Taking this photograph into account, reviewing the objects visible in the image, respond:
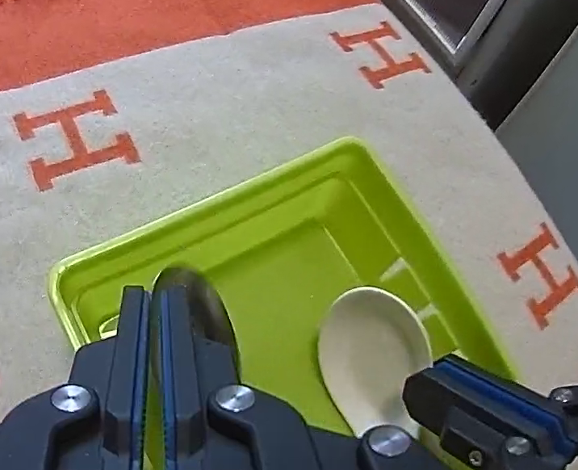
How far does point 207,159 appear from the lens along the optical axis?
0.686 ft

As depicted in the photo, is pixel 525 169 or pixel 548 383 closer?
pixel 548 383

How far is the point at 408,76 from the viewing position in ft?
0.867

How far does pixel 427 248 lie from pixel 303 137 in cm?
8.8

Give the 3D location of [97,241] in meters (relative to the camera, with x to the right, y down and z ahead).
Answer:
(-0.073, 0.003, 0.181)

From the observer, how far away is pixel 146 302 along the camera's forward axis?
0.373 feet

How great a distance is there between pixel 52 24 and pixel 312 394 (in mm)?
216

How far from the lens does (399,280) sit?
185mm

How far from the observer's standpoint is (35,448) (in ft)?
0.207

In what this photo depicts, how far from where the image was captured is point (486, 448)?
121mm

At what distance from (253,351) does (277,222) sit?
4.9 centimetres

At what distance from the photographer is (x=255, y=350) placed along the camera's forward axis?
17.9cm

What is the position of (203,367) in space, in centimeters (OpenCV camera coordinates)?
(-1.6, 2.6, 9.5)

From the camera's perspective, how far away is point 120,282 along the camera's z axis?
15.1cm

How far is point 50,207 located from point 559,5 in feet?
2.009

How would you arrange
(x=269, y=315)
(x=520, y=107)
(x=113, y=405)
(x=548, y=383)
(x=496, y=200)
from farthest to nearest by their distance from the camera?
(x=520, y=107), (x=496, y=200), (x=548, y=383), (x=269, y=315), (x=113, y=405)

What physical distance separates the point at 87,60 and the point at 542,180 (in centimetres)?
57.9

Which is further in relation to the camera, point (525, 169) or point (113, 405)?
point (525, 169)

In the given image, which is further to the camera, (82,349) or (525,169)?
(525,169)

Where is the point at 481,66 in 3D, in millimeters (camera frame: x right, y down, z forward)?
(274, -213, 619)

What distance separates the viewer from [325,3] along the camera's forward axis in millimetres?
275

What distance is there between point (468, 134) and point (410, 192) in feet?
0.197

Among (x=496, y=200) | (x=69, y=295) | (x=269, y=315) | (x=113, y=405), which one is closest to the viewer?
(x=113, y=405)
